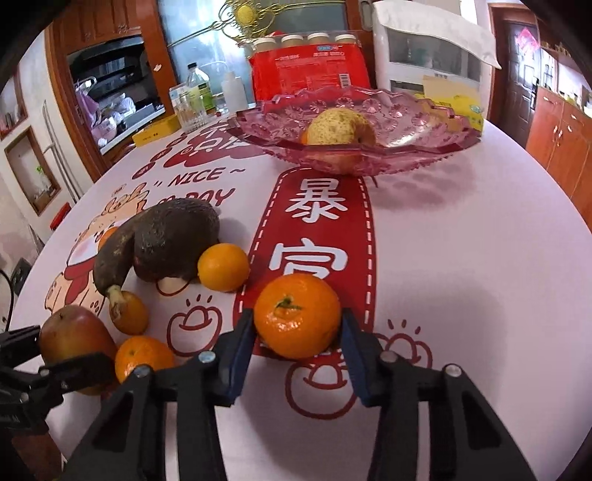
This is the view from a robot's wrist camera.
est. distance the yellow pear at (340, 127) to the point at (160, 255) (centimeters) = 18.0
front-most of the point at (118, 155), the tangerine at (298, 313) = tangerine at (298, 313)
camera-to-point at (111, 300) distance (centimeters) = 11.1
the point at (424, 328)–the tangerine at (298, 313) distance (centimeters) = 8.1
